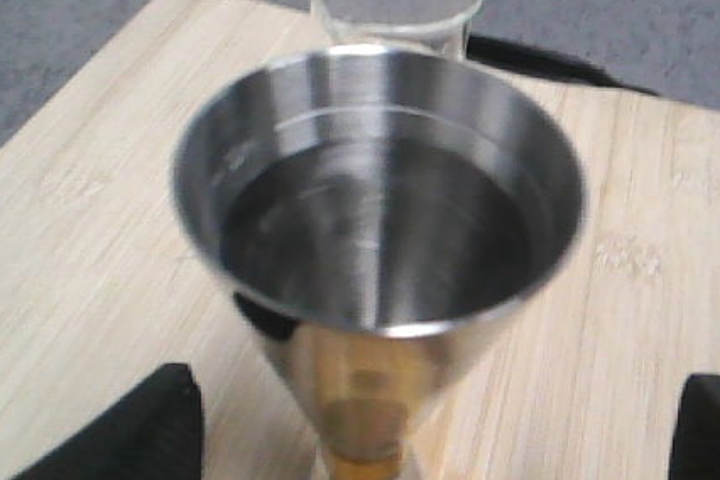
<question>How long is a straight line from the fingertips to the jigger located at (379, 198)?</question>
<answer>3.3 cm.</answer>
